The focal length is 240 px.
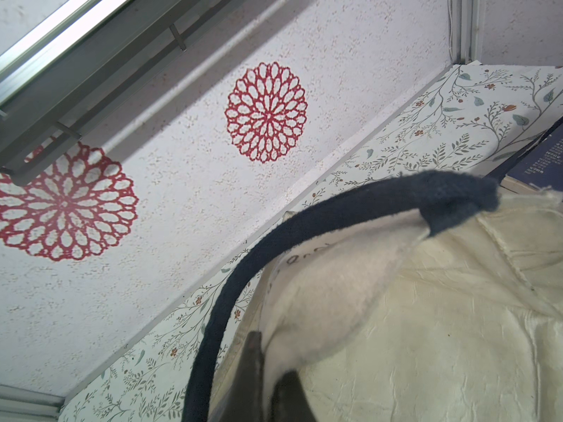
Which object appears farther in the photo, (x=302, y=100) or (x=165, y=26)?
(x=302, y=100)

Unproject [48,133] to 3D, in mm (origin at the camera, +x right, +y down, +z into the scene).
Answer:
(-240, -75, 232)

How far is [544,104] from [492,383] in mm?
393

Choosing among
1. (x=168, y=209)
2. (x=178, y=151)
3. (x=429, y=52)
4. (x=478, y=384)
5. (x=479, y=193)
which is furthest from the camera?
(x=429, y=52)

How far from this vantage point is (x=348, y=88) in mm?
482

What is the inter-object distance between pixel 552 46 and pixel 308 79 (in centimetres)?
46.6

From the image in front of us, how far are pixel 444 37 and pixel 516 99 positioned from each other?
0.211 m

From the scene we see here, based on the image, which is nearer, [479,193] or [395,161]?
[479,193]

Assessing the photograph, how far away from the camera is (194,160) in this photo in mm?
423

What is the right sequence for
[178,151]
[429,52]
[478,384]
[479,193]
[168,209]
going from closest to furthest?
[479,193] → [478,384] → [178,151] → [168,209] → [429,52]

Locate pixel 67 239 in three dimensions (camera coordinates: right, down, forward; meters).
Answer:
(-0.370, 0.046, 0.393)

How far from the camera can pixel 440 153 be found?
0.417 m

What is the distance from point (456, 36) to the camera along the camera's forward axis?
1.718 ft

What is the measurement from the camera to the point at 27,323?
42.4 cm

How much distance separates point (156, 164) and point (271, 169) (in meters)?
0.217

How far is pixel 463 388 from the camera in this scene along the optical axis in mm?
239

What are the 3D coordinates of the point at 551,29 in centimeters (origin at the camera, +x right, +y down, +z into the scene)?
(49.9, -31.3, 45.7)

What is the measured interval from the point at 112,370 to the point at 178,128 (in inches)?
19.26

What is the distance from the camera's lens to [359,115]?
0.524 meters

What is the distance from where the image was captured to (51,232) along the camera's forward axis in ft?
1.240

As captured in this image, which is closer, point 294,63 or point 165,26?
point 165,26

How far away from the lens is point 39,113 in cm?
22.1

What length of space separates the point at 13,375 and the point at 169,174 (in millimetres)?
504
